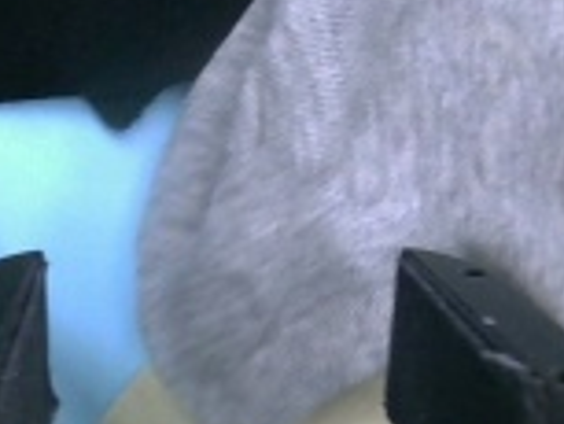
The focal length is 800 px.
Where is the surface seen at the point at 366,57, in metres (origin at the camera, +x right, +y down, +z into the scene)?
(0.013, -0.025, 0.134)

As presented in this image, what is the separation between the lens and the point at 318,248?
12.7 centimetres

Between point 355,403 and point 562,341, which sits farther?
point 355,403

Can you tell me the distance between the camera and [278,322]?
0.12 m

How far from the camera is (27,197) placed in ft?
0.47

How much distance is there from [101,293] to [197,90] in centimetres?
4.1

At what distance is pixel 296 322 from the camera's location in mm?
126

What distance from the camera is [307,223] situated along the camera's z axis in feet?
0.41

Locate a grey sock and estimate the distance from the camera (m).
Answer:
(551, 175), 0.142 m

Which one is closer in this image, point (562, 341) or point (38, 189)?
point (562, 341)

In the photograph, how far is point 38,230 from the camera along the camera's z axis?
0.14 m

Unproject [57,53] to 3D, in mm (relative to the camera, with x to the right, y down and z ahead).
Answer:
(-41, -29, 142)

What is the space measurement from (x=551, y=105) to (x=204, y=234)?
6.2 cm

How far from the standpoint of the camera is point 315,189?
12.7cm

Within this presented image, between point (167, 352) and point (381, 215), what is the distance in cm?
4.1

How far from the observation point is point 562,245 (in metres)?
0.14

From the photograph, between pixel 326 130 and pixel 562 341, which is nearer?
pixel 562 341
